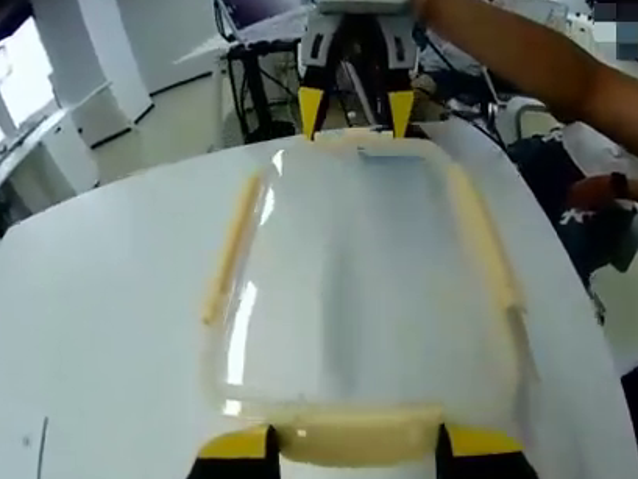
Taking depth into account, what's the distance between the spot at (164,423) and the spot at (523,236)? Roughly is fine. 377 millimeters
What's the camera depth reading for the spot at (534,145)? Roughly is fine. 752 millimeters
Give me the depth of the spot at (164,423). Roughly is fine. 223 millimeters
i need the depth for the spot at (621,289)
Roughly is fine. 936 millimeters
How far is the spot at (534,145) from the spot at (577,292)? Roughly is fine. 710 millimeters
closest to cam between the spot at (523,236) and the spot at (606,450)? The spot at (606,450)
